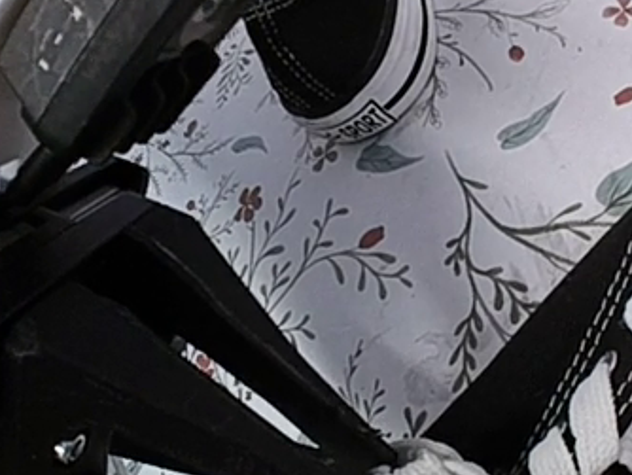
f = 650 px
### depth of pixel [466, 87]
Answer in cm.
23 centimetres

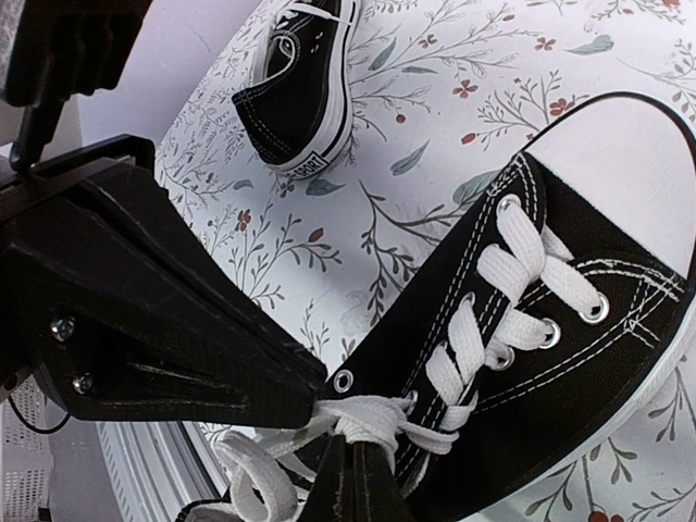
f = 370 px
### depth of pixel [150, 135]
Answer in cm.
55 centimetres

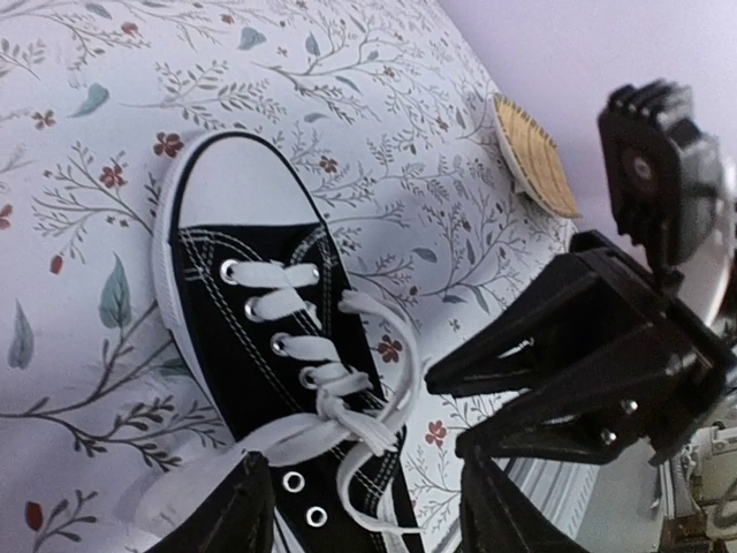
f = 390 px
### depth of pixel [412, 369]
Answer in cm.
16 centimetres

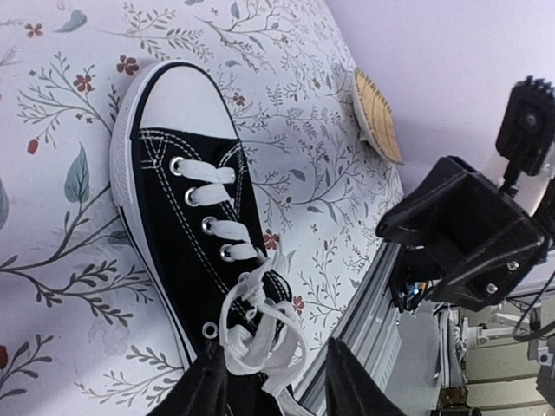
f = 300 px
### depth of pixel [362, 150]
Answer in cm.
46 centimetres

